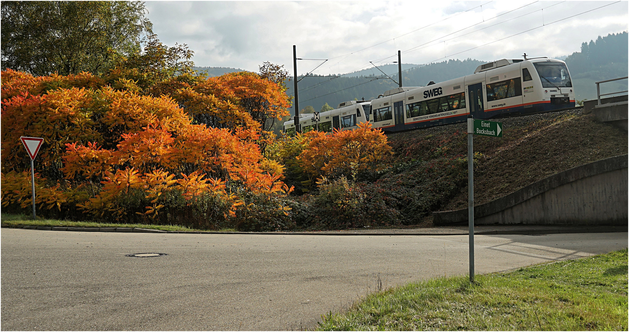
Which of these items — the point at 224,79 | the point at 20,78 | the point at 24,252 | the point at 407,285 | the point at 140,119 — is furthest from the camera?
the point at 224,79

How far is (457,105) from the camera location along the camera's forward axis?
25.9m

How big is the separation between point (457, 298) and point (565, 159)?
13.9 meters

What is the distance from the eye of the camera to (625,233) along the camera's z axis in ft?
42.6

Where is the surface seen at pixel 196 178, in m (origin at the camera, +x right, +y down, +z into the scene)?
(-4.48, 0.48, 15.75)

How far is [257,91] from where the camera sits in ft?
88.0

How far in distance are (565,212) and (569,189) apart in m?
0.84

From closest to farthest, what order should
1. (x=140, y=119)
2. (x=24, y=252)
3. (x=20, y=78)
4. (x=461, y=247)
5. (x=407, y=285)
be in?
(x=407, y=285), (x=24, y=252), (x=461, y=247), (x=140, y=119), (x=20, y=78)

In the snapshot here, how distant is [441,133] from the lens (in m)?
24.3

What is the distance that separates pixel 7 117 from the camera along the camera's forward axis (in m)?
17.6

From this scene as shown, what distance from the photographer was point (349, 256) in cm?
951

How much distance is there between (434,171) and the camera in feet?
66.7

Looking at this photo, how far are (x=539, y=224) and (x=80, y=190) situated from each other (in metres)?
17.9

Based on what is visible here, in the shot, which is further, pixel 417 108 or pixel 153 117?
pixel 417 108

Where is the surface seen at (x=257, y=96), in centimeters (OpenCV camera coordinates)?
(-369, -451, 2698)

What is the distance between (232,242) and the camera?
11781 millimetres

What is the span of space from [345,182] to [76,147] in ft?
35.5

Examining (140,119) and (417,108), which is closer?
(140,119)

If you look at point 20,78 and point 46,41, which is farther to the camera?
point 46,41

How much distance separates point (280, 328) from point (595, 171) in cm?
1371

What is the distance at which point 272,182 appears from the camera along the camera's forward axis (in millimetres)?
18391

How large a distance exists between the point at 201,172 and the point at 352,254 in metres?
9.33

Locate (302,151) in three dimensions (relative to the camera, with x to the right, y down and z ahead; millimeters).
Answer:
(-736, -927, 25922)
